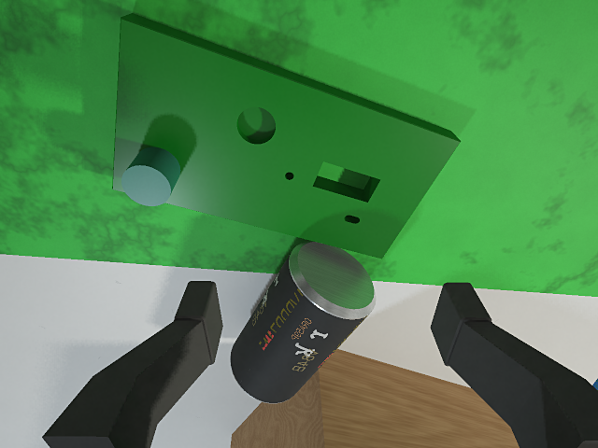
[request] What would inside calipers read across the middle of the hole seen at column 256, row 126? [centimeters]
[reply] Approx. 2.1 cm.
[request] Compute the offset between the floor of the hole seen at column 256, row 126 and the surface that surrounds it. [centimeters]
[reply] Approx. 0.6 cm.
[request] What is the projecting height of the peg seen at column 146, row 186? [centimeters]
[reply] Approx. 2.2 cm.
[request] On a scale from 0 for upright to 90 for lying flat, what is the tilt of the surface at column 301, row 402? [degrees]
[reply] Approx. 0°.
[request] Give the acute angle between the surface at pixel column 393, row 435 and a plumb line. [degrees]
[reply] Approx. 0°.
